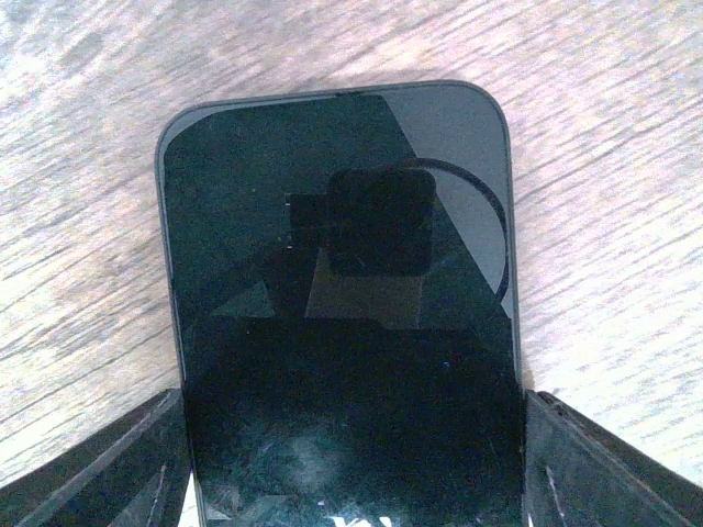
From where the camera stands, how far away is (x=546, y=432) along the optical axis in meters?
0.08

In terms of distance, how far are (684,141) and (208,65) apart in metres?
0.10

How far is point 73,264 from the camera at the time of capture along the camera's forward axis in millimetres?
97

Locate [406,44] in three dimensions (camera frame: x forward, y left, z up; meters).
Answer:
(0.089, -0.012, 0.046)

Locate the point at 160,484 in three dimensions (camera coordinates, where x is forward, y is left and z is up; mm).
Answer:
(65, 29, -34)

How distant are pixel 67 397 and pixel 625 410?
0.426 ft

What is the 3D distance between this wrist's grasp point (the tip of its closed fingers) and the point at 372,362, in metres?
0.02

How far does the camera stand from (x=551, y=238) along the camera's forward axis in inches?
3.64

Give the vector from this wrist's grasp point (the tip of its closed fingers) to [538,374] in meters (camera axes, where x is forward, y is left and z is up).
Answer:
(0.001, -0.041, 0.009)

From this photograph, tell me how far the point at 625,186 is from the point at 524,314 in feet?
0.11

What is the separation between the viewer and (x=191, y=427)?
7.5 cm

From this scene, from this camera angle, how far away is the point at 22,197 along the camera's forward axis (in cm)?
9.6

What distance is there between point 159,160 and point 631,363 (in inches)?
4.37

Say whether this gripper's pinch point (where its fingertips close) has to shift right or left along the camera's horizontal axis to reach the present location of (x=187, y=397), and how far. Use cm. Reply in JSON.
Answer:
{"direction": "left", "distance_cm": 3.6}

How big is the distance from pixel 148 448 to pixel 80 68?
0.265ft

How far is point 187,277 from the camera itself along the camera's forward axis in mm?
88

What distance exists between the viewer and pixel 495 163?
0.277ft

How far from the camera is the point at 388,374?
0.286 feet

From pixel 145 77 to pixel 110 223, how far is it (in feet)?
0.11

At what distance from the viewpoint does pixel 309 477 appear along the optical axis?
8.9 cm

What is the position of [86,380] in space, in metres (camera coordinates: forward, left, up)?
(0.100, 0.062, -0.028)
